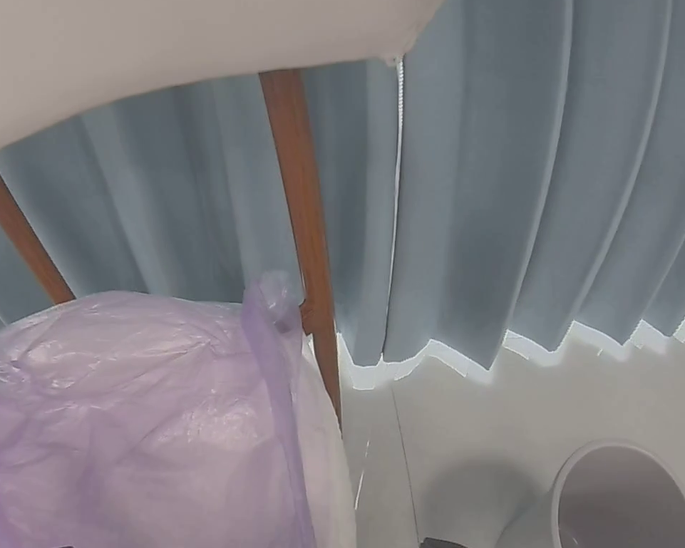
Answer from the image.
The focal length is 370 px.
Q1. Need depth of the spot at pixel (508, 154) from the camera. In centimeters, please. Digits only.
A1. 54.2

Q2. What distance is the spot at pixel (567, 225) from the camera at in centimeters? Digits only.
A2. 64.2

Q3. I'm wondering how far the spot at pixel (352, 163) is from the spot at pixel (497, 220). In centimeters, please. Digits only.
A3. 25.3

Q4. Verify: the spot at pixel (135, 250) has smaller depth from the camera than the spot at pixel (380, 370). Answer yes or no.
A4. yes

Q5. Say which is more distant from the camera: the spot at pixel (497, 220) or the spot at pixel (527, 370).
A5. spot at pixel (527, 370)

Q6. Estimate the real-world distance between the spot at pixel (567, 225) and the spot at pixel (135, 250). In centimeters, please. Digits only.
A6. 75.2

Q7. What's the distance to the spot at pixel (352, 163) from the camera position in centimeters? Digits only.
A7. 51.7

